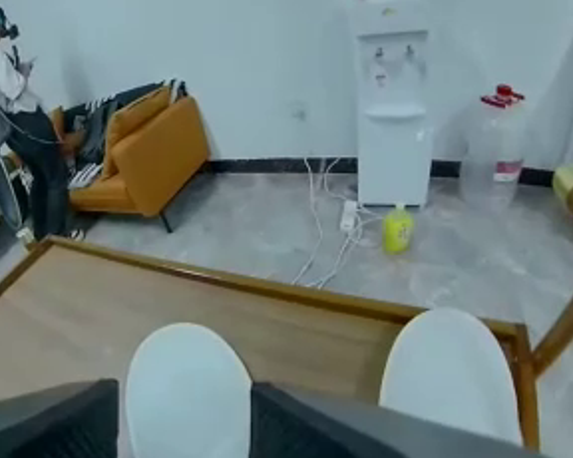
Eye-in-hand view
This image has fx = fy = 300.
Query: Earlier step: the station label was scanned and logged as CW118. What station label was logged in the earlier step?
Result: CW118
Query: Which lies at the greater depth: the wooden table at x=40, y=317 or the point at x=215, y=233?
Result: the point at x=215, y=233
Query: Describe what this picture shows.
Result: A room with a gray floor is seen over a wood-topped surface with two white rounded objects in front of it, with an orange sofa, a person, a white appliance and a large clear bottle in the background.
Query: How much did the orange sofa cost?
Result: Can't tell from the photo
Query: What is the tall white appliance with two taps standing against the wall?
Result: A water dispenser
